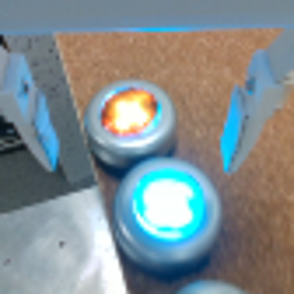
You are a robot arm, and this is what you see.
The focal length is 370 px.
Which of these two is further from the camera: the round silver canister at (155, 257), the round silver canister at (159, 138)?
The round silver canister at (159, 138) is further away.
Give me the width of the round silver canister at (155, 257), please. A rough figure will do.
It measures about 6 centimetres.
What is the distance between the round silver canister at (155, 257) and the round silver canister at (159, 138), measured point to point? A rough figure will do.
They're about 8 centimetres apart.
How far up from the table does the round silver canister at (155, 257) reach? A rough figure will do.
It stands 4 centimetres high.
